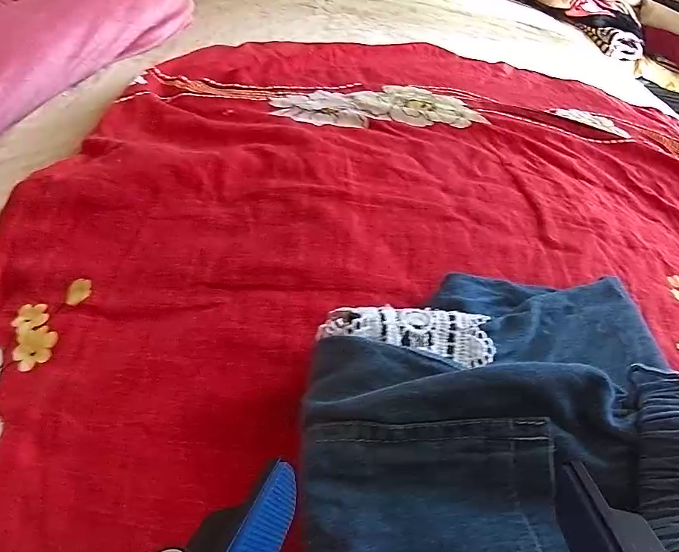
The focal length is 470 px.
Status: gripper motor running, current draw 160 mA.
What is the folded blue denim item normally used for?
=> It is normally worn as clothing.
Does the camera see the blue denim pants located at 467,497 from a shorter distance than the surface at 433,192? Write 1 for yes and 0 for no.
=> 1
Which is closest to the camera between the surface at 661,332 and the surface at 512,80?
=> The surface at 661,332
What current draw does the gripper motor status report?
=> The status reports a current draw of 160 mA.
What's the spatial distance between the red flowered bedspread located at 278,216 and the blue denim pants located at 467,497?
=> Approx. 0.197 m
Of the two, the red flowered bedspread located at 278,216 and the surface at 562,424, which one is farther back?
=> The red flowered bedspread located at 278,216
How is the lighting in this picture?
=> The scene is brightly lit, with the pale area near the top looking washed out.
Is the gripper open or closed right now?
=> It is open.
